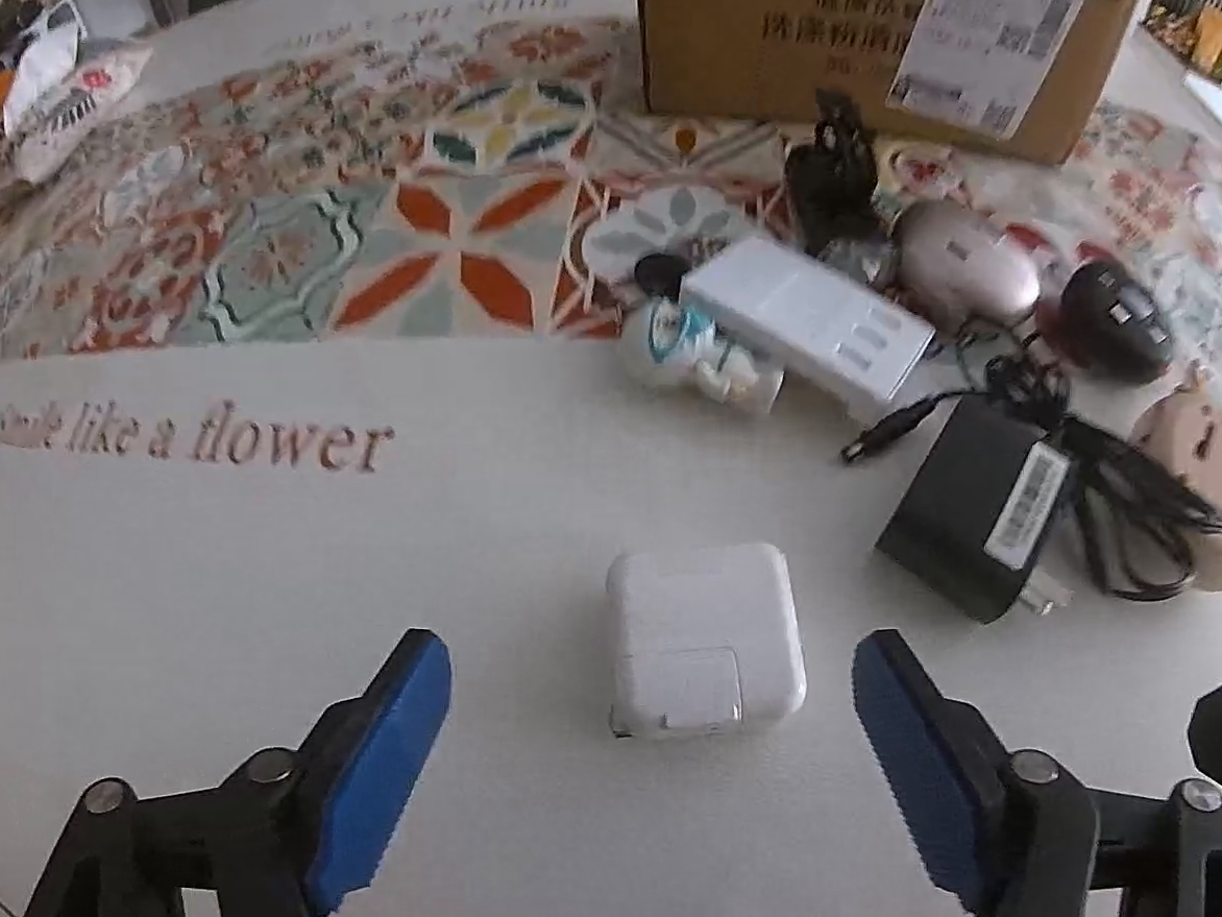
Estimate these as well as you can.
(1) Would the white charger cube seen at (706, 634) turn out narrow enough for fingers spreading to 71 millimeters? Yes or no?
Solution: Yes
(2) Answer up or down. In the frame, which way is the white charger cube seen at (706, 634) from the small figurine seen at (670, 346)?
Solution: down
